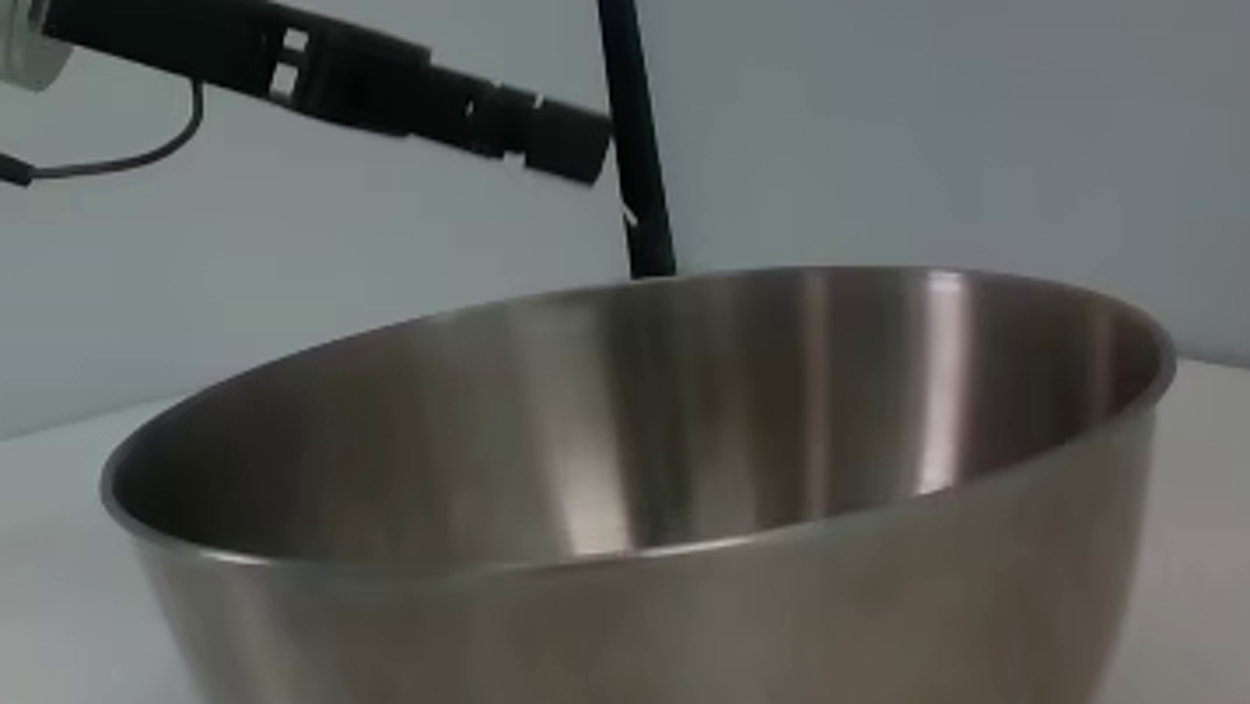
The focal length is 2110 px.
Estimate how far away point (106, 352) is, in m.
0.904
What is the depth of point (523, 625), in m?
0.364
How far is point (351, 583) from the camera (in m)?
0.374
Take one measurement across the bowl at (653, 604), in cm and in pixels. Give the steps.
Actual size ≈ 18.1 cm
Edge pixels: (187, 658), (1133, 553)
Size in pixels = √((1133 - 187)² + (658 - 553)²) = 952 px
